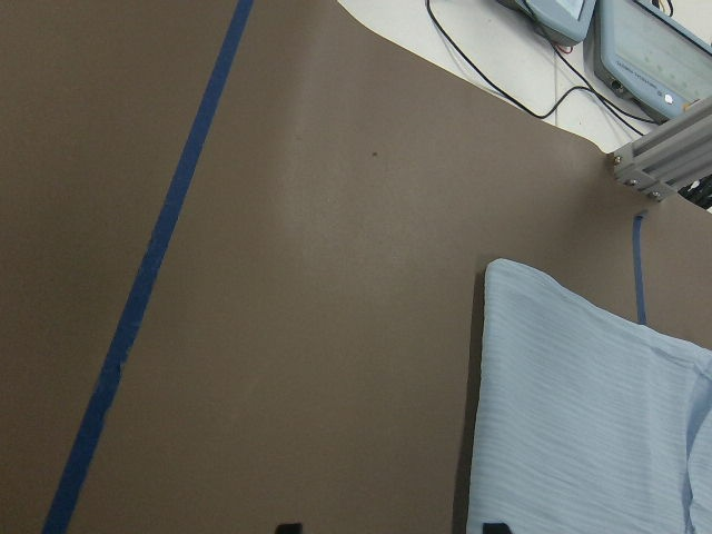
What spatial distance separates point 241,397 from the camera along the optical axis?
284 mm

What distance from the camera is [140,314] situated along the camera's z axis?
0.902 ft

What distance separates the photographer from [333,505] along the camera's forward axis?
0.286 metres

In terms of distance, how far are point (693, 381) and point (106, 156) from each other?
1.633ft

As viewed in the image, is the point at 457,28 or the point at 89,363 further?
the point at 457,28

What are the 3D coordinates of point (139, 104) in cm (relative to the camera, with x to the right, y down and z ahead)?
(-13.2, -10.1, 31.5)

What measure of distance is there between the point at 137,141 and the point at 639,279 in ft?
1.410

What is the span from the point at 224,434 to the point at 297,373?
0.053m

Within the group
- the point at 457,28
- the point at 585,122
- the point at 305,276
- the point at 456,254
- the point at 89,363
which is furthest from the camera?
the point at 585,122

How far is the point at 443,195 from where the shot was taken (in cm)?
40.0

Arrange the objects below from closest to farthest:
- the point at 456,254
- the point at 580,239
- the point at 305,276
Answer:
the point at 305,276, the point at 456,254, the point at 580,239

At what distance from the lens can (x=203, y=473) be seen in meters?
0.263

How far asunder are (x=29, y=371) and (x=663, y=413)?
454 mm

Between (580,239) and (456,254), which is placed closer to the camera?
(456,254)

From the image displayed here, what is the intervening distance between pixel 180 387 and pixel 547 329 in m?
0.273

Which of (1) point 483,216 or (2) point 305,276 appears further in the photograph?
(1) point 483,216

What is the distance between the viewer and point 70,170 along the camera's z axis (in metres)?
0.284

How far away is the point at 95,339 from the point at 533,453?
28.4cm

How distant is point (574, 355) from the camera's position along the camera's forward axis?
0.403 meters

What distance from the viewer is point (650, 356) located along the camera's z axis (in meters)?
0.441

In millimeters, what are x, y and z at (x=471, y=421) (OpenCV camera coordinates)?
(76, 100, 343)

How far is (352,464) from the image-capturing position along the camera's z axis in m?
0.298

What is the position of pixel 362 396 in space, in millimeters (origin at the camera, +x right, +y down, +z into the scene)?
(3, 77, 315)
